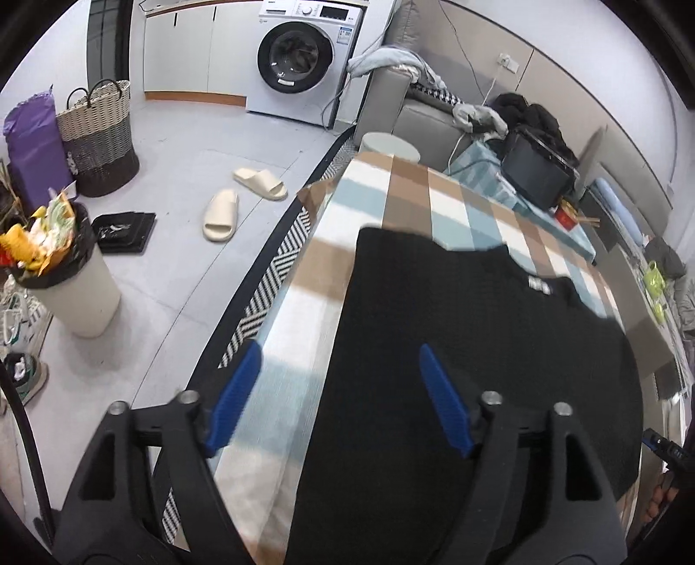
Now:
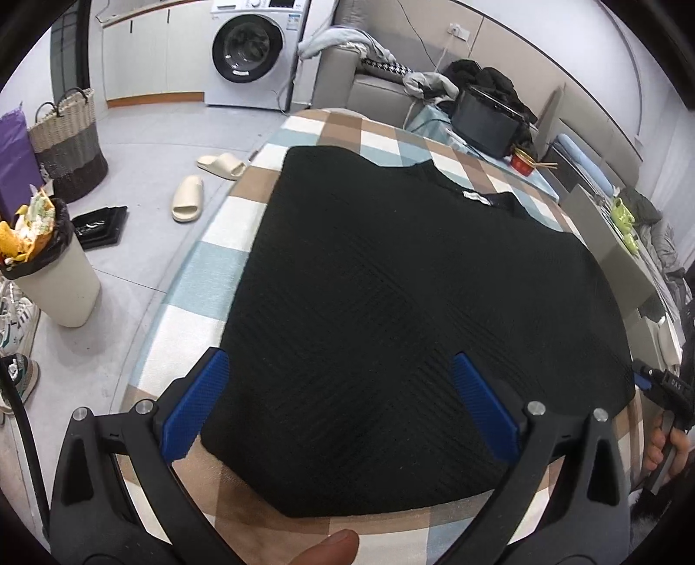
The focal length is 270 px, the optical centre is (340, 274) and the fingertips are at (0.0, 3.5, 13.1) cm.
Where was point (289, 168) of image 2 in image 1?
[363, 256]
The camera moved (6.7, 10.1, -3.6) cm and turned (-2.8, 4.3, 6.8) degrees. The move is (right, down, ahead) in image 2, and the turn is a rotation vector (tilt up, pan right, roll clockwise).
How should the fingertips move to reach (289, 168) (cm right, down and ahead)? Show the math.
Same point in image 1: (363, 256)
Lens distortion: too large to triangulate
Depth ≈ 29.4 cm
Right of the camera ≈ -6.0 cm
Down from the camera ≈ -12.4 cm
Offset = (right, down, depth) - fingertips = (-6.0, -12.4, 29.4) - (0.0, 3.5, 13.1) = (-6.0, -15.9, 16.3) cm
Between the fingers? no
